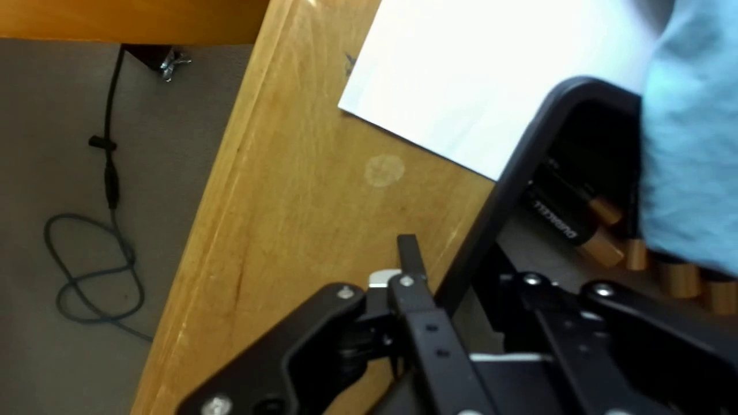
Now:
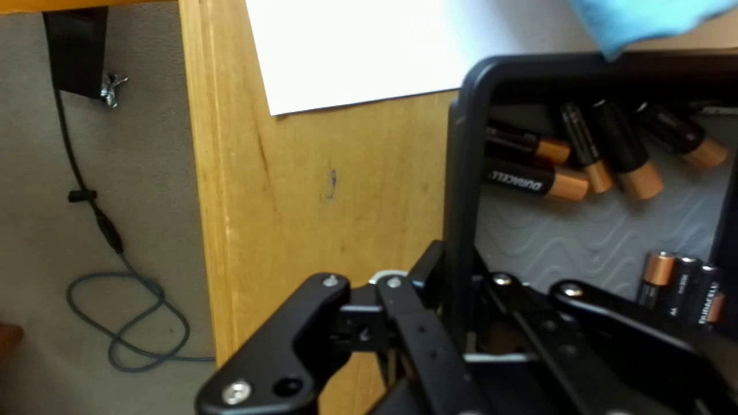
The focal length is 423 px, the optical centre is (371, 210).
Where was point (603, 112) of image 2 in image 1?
hidden
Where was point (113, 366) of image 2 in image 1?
[57, 307]
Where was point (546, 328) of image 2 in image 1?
on the gripper
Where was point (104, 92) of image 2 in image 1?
[164, 65]
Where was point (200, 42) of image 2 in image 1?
[222, 181]
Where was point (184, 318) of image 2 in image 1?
[142, 290]
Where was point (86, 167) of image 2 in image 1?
[118, 120]
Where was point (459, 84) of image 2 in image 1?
hidden
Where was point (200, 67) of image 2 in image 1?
[214, 199]
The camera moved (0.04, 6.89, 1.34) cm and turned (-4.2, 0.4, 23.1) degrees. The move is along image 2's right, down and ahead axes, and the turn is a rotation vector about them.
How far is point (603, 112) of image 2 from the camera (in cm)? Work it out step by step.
In image 1: hidden, so can't triangulate
Depth ≈ 17.2 cm
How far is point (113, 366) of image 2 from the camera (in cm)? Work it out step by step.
In image 1: (57, 307)
Lens distortion: small
With the camera's turn undone = (57, 307) rotated by (4.2, -0.4, -23.1) degrees = (116, 389)
Disparity in y = 389 - 366 = 23 px
Pixels from centre = 389 - 210 = 179 px
Depth = (focal length · move down - pixels from centre · move ahead) / disparity = (423 · 6.89 - 179 · 1.34) / 23 = (2914.47 - 239.86) / 23 = 2674.61 / 23 = 116.3 cm
